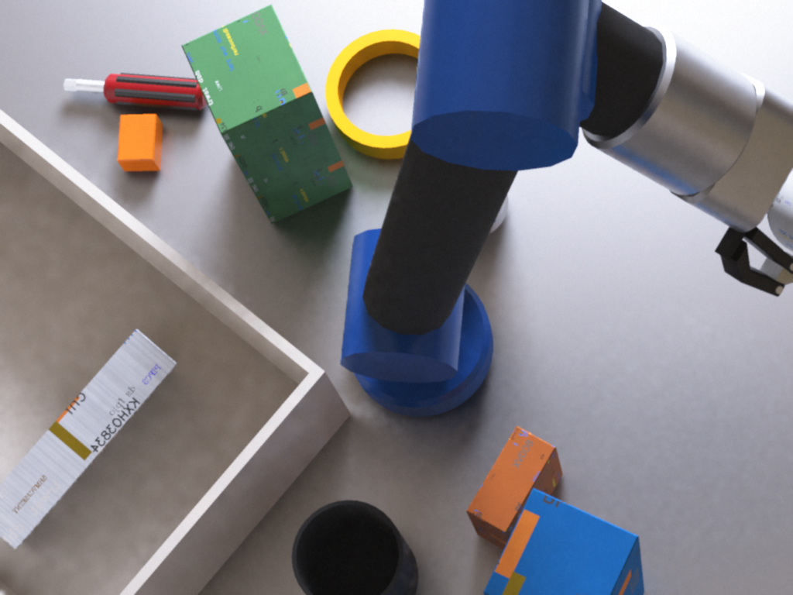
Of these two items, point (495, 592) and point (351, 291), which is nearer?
point (495, 592)

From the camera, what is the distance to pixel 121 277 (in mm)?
1601

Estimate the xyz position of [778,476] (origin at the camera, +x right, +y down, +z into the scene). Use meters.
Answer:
(0.266, 0.125, 1.499)

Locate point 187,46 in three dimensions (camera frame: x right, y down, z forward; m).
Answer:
(-0.140, -0.169, 1.446)

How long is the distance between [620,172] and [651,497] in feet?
0.799

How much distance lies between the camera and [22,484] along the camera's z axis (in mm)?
1466

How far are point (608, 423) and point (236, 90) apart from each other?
355mm

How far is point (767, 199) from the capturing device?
3.792 ft

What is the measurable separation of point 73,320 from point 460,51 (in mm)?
673

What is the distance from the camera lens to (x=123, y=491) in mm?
1553

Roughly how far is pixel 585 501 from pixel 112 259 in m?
0.397

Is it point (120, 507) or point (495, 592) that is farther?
point (120, 507)

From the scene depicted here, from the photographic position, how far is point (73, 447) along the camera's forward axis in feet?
4.832

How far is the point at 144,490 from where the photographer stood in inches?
61.06

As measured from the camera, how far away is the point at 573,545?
50.82 inches

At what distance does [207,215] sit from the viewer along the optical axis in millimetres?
1610

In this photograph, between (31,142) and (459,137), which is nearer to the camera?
(459,137)
